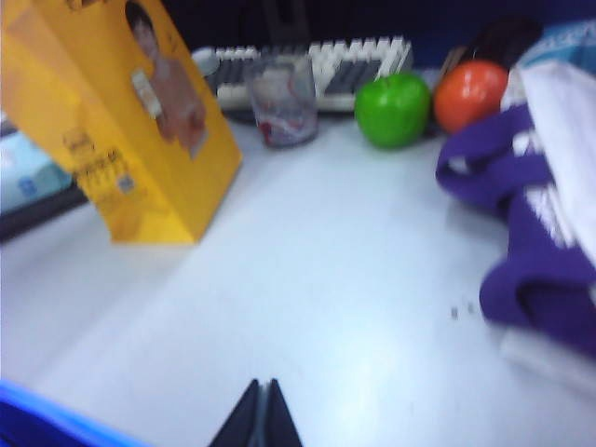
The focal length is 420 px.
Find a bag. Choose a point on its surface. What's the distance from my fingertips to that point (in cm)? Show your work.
Where the fingertips would meet: pixel (263, 387), depth ≈ 9.6 cm
Bag: pixel (112, 122), depth ≈ 31.1 cm
Ahead = object depth - fingertip depth = 31.1 - 9.6 = 21.5 cm
Right of the fingertips ≈ -13.1 cm
Down from the fingertips ≈ -11.0 cm
Straight-line distance = √(ahead² + right² + down²) = √(21.5² + (-13.1)² + (-11.0)²) = 27.5 cm
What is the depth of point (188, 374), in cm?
28.0
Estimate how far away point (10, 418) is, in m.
0.279
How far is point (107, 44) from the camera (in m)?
0.302
